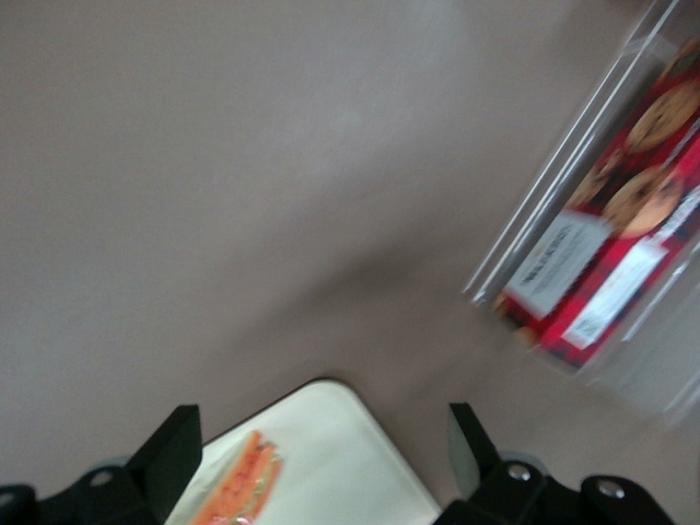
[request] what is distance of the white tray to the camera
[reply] ~42.1 centimetres
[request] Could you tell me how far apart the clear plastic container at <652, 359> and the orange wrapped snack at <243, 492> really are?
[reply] ~41.1 centimetres
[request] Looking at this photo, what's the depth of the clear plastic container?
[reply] ~39.0 centimetres
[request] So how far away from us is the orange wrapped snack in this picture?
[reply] ~40.9 centimetres
